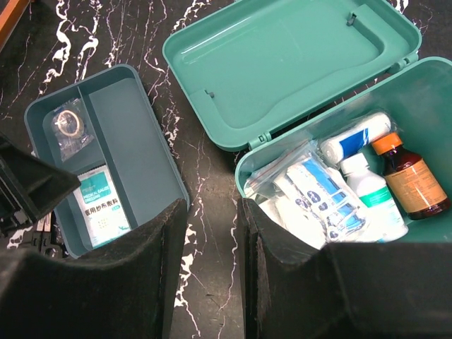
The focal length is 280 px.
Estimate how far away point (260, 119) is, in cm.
25.7
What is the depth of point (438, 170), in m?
0.303
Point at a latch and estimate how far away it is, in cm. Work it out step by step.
Pixel: (264, 138)
Endpoints: (248, 146), (270, 135)
Size in the image = √((270 - 248)² + (146 - 135)²) = 25 px
Physical size ≈ 2.0 cm
Distance from the camera = focal length · physical size / size in the image = 280 · 2.0 / 25 = 22.4 cm
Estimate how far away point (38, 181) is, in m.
0.239
